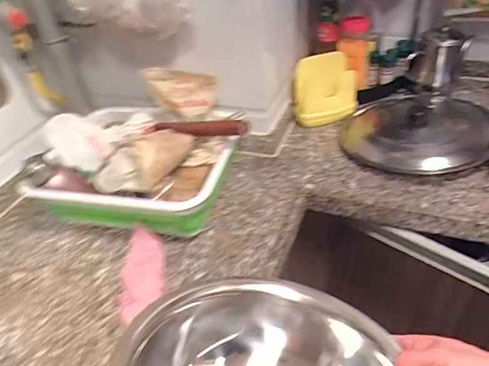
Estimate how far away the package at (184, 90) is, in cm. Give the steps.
Edge pixels: (140, 73), (217, 84)
Physical size ≈ 15.2 cm
Size in the image = √((217 - 140)² + (84 - 73)²) = 78 px
Focal length ≈ 410 px
Distance = focal length × physical size / size in the image = 410 × 15.2 / 78 = 79.9 cm
